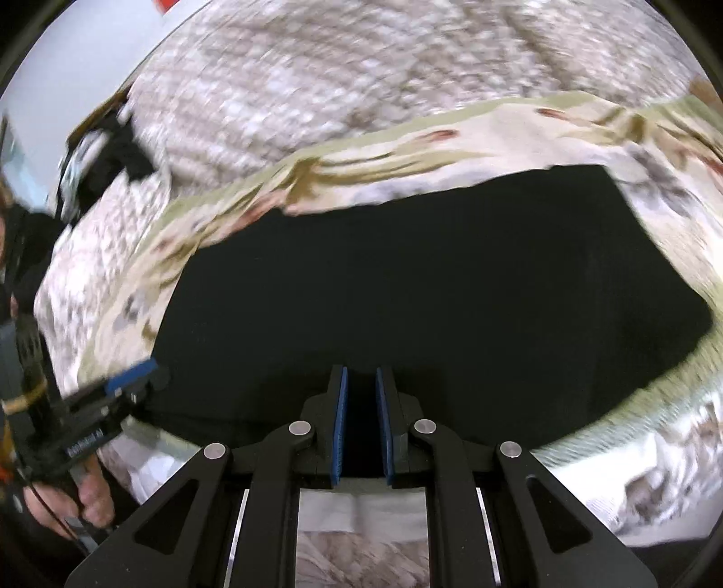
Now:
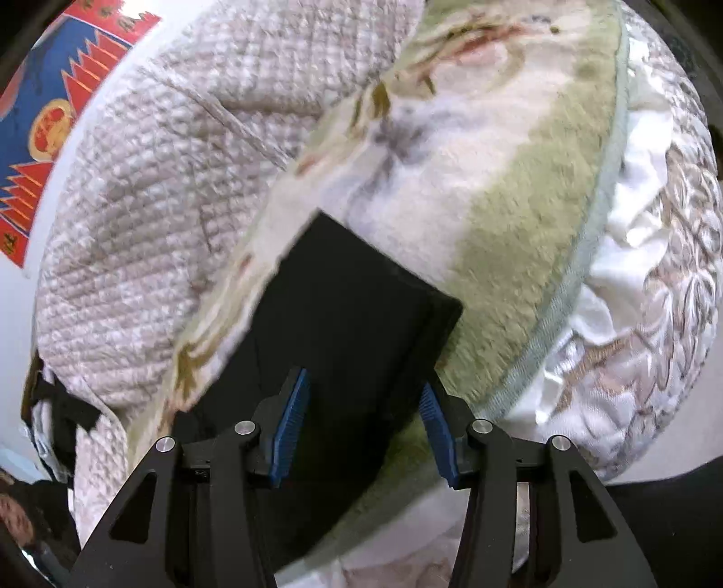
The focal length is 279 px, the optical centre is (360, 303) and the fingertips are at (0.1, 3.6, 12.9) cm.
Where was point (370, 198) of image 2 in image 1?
[633, 196]
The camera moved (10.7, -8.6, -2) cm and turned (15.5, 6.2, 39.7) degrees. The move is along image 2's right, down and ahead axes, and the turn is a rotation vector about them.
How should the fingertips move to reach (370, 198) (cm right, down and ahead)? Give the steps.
Same point in image 1: (633, 196)
Lens distortion: too large to triangulate
Depth ≈ 20.3 cm
Right of the camera ≈ 0.8 cm
Down from the camera ≈ -8.0 cm
Offset = (right, down, depth) - fingertips = (0.8, -8.0, 20.3) - (0.1, 3.6, 12.9) = (0.7, -11.6, 7.4) cm
Is that point where the fingertips would close? no
